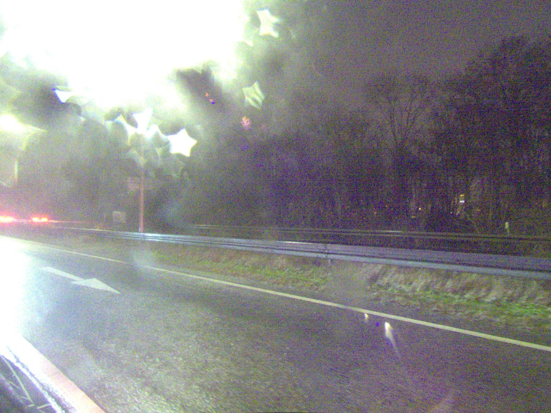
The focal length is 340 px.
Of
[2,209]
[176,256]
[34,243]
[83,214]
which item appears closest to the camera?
[176,256]

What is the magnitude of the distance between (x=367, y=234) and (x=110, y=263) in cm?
1201

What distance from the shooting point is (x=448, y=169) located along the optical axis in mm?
50971

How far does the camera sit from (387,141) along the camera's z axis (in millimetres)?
41124

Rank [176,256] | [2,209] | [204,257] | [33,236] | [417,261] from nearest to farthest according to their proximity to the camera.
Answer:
[417,261] → [204,257] → [176,256] → [33,236] → [2,209]

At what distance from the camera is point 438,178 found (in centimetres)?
3863

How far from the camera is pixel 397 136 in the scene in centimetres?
4059

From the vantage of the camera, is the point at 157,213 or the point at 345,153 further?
the point at 157,213

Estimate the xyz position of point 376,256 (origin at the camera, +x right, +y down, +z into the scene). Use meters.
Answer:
(1.91, 0.92, 6.44)

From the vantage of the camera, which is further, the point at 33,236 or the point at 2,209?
the point at 2,209

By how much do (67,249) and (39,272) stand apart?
236 inches

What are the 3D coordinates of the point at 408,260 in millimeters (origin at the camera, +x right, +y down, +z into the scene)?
(2353, 922, 5971)

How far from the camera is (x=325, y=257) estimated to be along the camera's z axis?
280 inches

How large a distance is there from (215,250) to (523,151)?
26002 mm

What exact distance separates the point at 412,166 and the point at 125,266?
144 ft

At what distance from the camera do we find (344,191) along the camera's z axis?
82.5 feet

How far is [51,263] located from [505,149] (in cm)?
2710

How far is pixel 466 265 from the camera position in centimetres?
526

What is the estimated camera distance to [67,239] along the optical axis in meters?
18.1

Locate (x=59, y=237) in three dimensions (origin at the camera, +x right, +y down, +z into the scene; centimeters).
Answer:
(-1199, 170, 1960)

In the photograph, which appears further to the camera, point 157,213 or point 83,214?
point 83,214

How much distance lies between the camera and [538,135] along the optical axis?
21969 mm

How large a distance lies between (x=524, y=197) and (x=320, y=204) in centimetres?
1583
